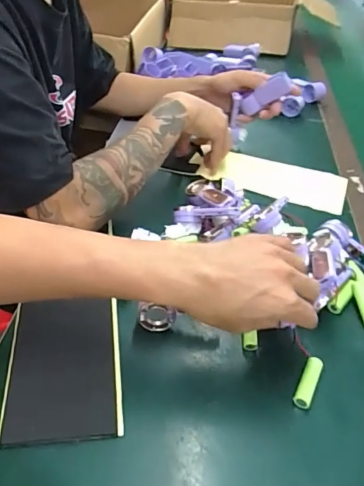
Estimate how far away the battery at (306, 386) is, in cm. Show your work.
Edge pixels: (316, 357), (299, 408)
True size ≈ 5.1 cm
Size in pixels = √((316 - 299)² + (408 - 357)²) = 54 px
Focal length ≈ 440 px
Depth = focal length × true size / size in pixels = 440 × 5.1 / 54 = 41.6 cm
